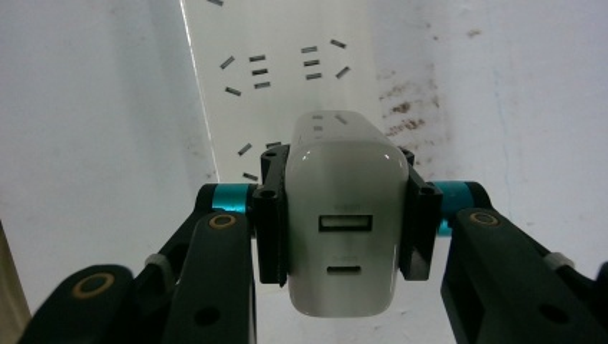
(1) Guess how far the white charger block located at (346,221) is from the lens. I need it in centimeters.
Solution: About 8.5 centimeters
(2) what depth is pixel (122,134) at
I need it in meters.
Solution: About 0.175 meters
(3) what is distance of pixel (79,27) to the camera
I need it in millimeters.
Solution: About 167 millimeters
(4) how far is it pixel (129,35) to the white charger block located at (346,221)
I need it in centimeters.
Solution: About 16.1 centimeters
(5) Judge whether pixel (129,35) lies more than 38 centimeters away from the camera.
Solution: No
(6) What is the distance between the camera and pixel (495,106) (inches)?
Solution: About 7.4 inches
